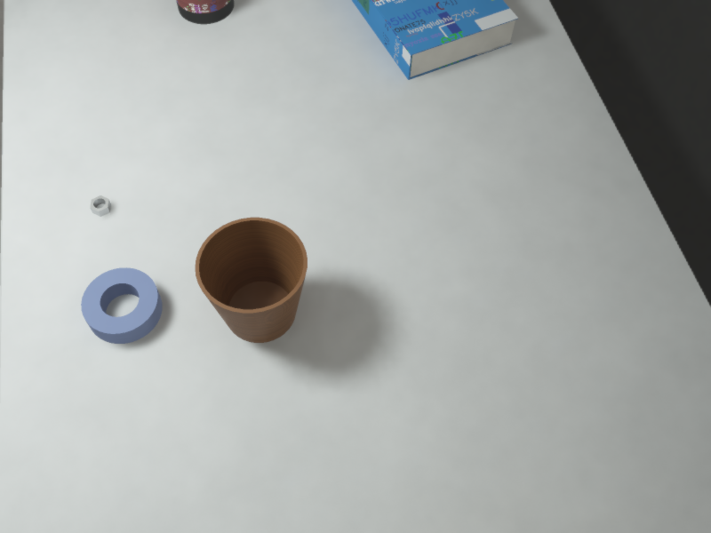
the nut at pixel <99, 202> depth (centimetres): 71
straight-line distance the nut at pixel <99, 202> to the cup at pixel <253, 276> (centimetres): 17
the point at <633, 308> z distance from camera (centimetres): 66
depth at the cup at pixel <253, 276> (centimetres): 66
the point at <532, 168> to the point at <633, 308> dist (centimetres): 17
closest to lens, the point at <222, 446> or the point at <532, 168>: point at <222, 446>
